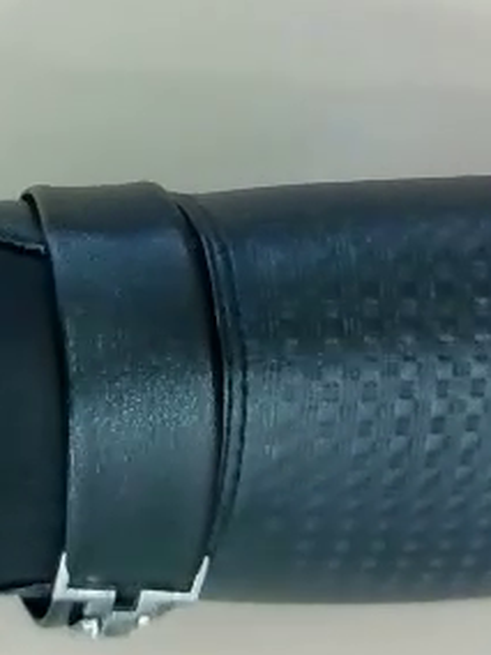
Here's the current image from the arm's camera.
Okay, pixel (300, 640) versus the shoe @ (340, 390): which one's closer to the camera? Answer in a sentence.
The nearer one is the shoe @ (340, 390).
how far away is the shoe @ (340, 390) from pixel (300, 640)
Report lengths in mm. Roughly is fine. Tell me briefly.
Just about 106 mm.
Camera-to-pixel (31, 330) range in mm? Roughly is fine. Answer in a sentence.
I'd estimate 109 mm.
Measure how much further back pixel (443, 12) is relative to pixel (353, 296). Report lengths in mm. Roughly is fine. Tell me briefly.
Roughly 69 mm farther from the camera.
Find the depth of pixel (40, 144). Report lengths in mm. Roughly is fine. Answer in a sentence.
That's 231 mm.
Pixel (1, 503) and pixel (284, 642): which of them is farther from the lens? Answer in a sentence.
Pixel (284, 642) is further away.
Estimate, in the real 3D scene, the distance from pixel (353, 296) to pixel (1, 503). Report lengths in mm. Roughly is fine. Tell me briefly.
Estimated: 58 mm.
